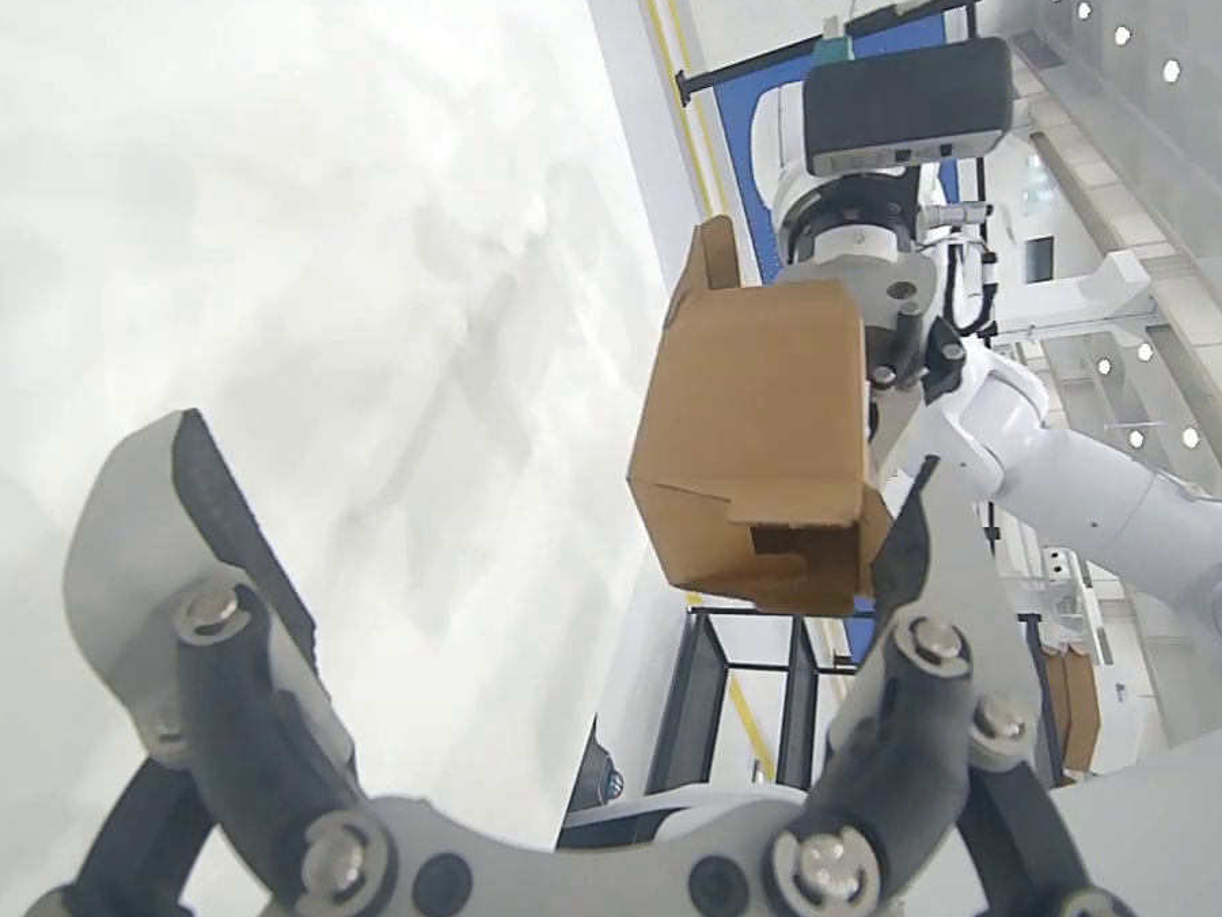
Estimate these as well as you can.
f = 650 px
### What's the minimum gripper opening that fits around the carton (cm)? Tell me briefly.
About 8.1 centimeters across.

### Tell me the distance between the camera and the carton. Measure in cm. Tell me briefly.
About 22.4 centimeters from the camera.

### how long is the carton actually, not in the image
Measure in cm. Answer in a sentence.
It's 13.6 centimeters long.

